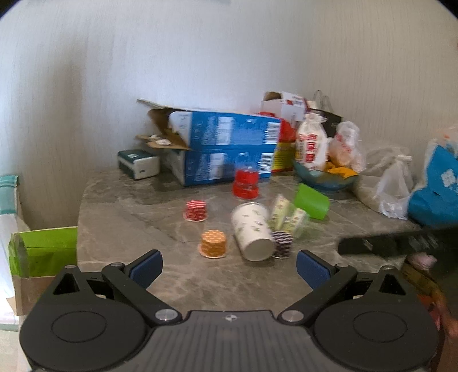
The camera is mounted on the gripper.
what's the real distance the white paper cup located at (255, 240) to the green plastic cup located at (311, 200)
Around 21.8 cm.
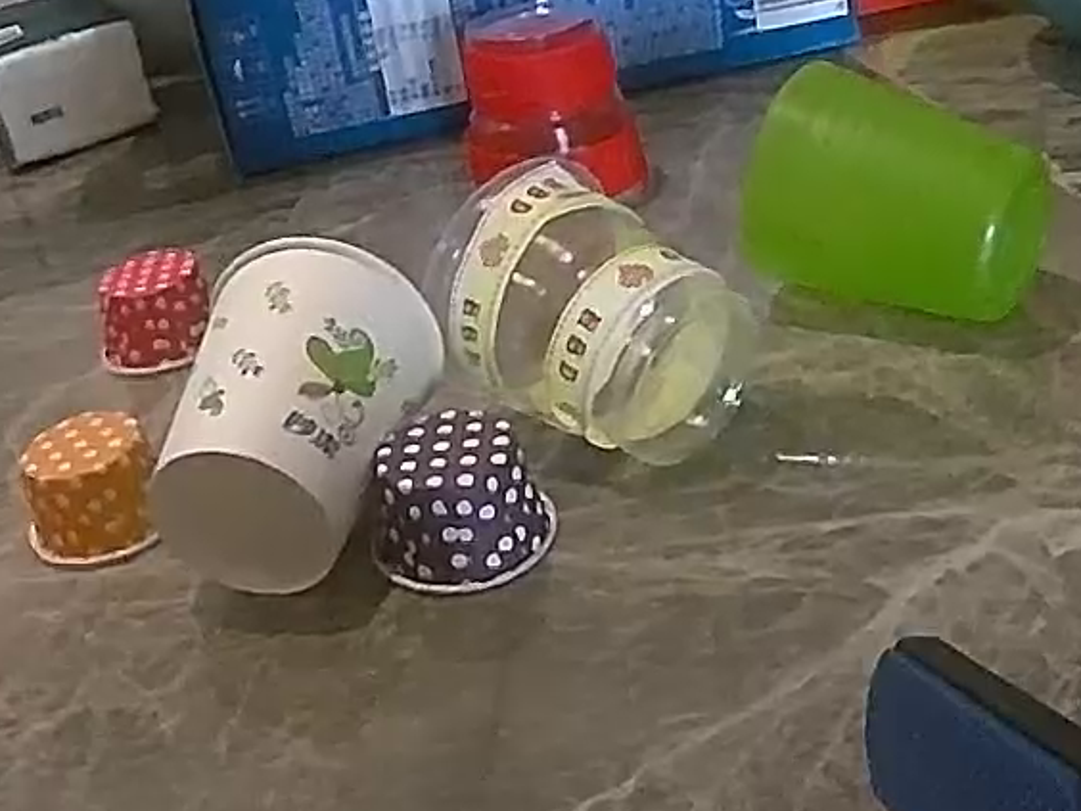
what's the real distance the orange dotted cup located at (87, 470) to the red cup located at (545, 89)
Around 24.0 cm.
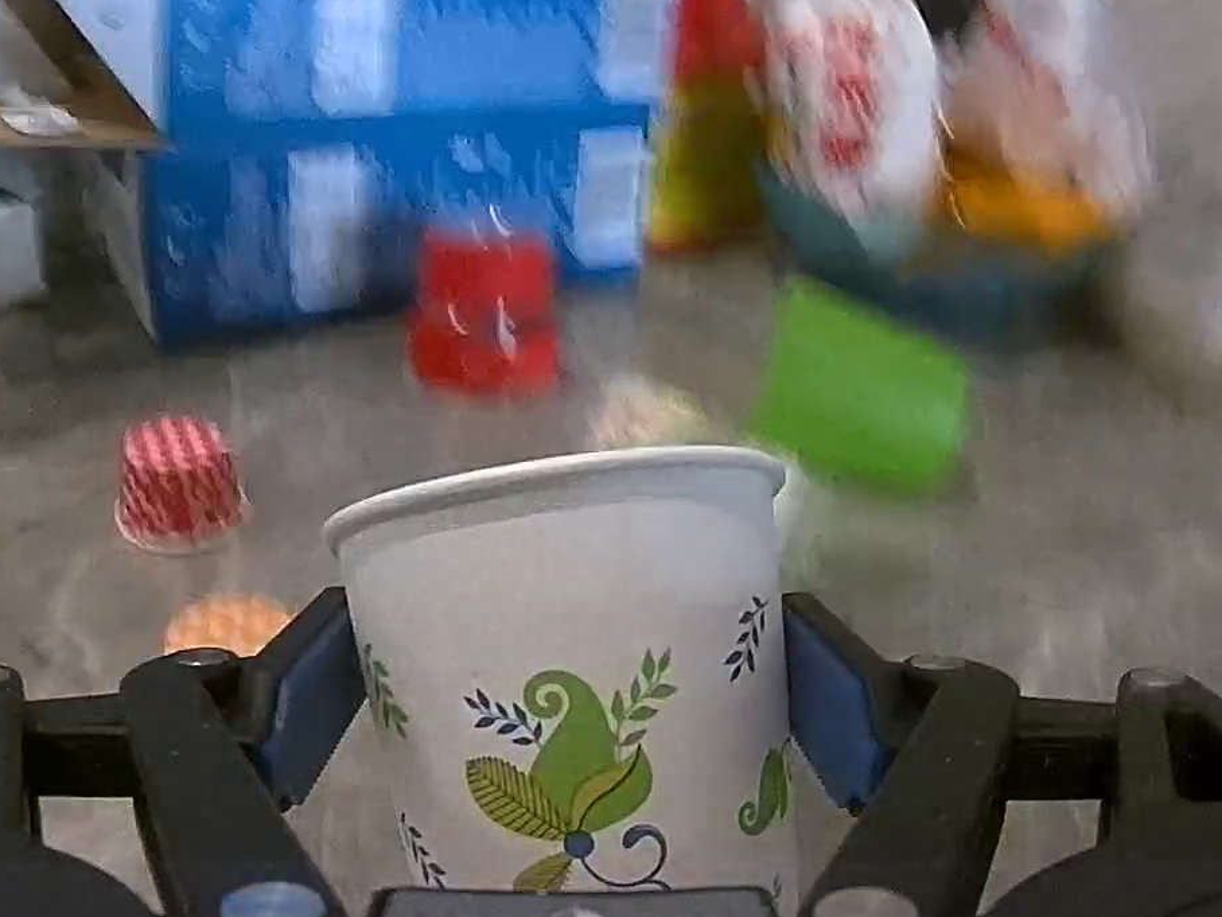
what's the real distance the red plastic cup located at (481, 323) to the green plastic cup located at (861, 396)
Around 17.1 cm.
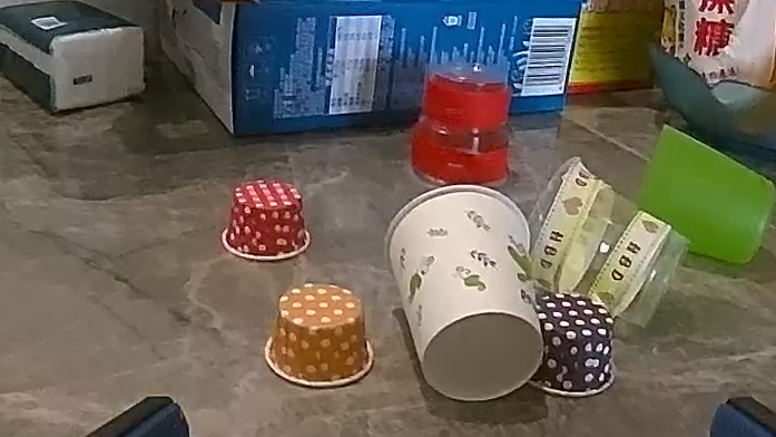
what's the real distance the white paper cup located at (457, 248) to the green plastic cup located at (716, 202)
Around 20.2 cm.
